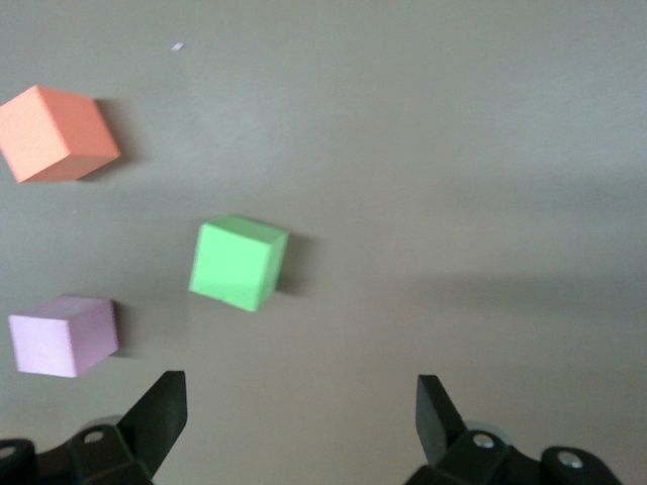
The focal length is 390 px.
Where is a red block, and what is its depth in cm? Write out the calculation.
Pixel: (55, 133)
Edge pixels: (29, 89), (74, 179)
Apparent size = √((74 − 29)² + (179 − 89)²) = 101 px
Real size ≈ 8.5 cm
Depth = focal length × real size ÷ apparent size = 390 × 8.5 ÷ 101 = 32.8 cm
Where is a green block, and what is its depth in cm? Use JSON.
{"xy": [239, 250], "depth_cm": 31.6}
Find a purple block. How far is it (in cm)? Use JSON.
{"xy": [66, 333], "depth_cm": 36.3}
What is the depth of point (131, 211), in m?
0.390
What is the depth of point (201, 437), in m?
0.436
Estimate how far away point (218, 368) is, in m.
0.413
